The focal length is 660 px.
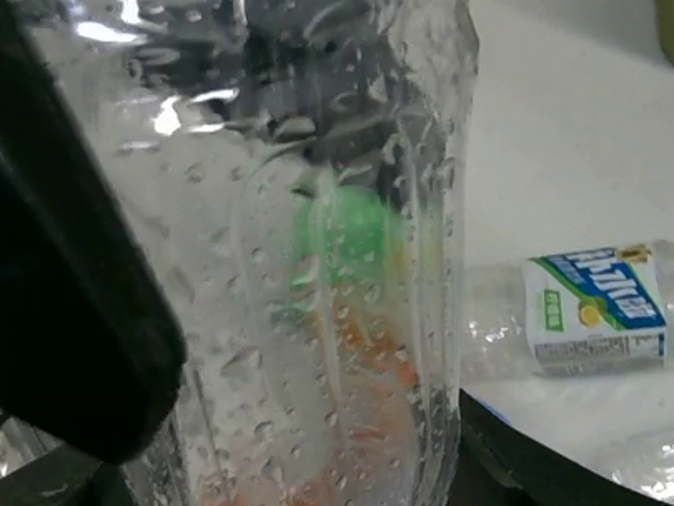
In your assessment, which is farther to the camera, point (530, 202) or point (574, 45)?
point (574, 45)

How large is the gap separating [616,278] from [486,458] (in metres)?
0.298

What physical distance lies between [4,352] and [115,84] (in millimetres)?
28

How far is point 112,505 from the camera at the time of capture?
0.090m

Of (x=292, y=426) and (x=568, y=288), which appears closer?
(x=292, y=426)

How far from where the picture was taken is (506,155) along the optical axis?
0.501 meters

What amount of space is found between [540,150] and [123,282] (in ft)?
1.549

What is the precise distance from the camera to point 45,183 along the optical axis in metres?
0.054

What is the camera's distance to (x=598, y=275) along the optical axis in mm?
367

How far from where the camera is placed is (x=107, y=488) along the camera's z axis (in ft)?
0.290

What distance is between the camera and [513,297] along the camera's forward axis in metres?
0.388

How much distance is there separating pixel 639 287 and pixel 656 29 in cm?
24.6

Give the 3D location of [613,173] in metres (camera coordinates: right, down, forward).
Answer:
(0.190, -0.054, 0.461)

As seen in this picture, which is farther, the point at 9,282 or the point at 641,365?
the point at 641,365

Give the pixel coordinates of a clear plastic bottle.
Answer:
[300,298]

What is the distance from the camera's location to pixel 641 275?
35.7 cm

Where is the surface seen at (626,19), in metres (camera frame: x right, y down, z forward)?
(0.220, -0.177, 0.514)

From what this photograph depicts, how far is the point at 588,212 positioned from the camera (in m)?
0.455
